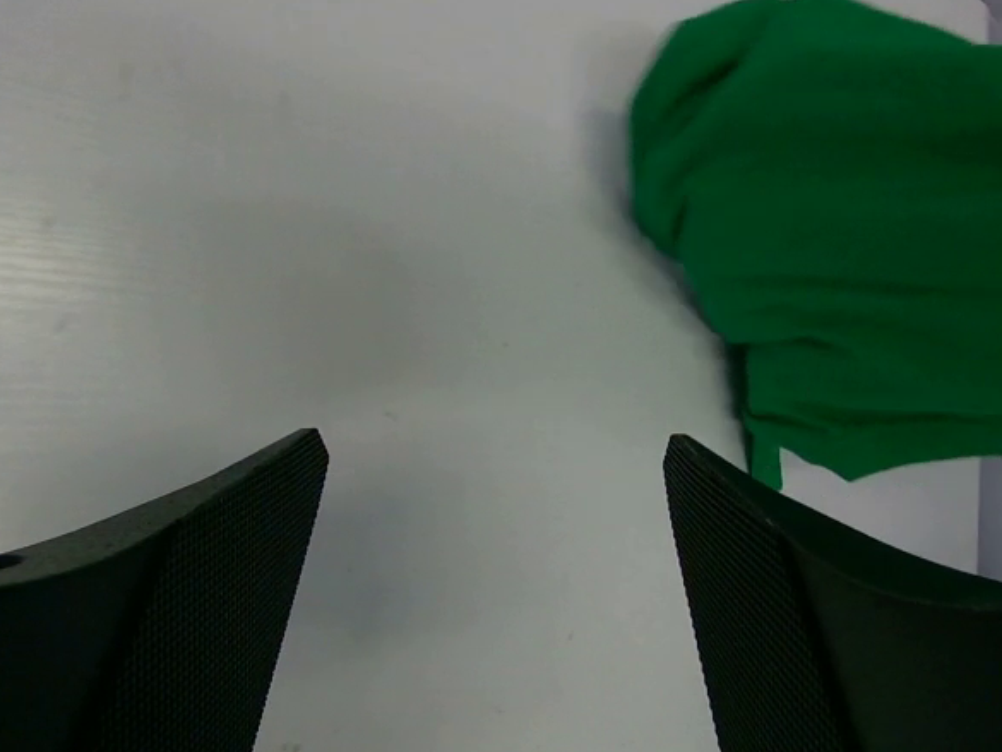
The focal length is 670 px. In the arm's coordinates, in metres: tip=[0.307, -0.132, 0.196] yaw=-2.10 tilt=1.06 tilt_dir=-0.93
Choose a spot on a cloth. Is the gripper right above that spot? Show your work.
Cloth: pixel (852, 167)
Spot straight below the gripper: (271, 417)
Gap right in the image ≈ 0.194 m
Gap up in the image ≈ 0.109 m
Image right, in the arm's axes = (cos(yaw), sin(yaw)) = (cos(-2.10), sin(-2.10)) = (-0.505, -0.863)
Image up, in the arm's axes = (-sin(yaw), cos(yaw)) = (0.863, -0.505)
Move = gap right × image right + gap up × image up = 0.194 × (-0.505, -0.863) + 0.109 × (0.863, -0.505) = (-0.004, -0.222) m
Goal = tip + move = (0.307, -0.132) + (-0.004, -0.222) = (0.303, -0.354) m
Distance to move = √((-0.004)² + (-0.222)²) = 0.222 m
Lined up (within 0.02 m)? 0.222 ≥ 0.02, so no
